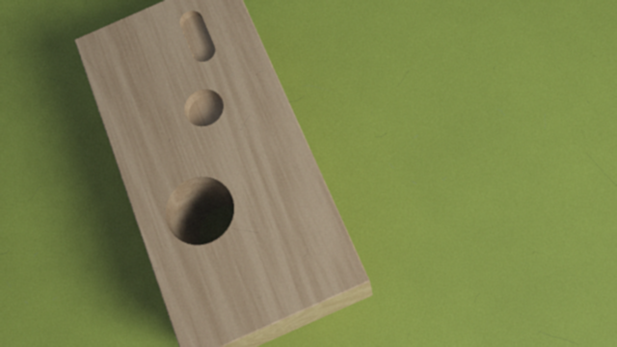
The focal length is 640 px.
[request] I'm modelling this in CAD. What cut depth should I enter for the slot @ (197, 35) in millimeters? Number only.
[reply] 4
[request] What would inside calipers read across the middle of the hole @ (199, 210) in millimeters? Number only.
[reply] 28
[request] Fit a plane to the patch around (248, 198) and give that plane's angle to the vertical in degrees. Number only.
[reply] 90
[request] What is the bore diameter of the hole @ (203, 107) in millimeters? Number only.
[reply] 17
